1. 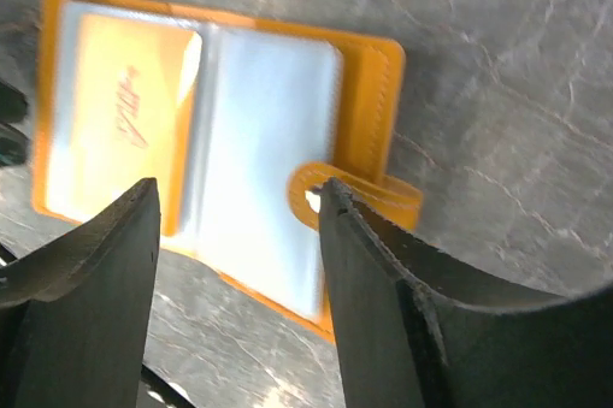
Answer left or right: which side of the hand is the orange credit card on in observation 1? Left
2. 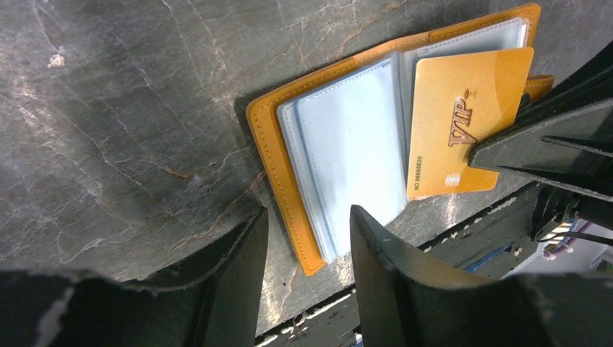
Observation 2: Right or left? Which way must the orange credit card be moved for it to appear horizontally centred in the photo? Left
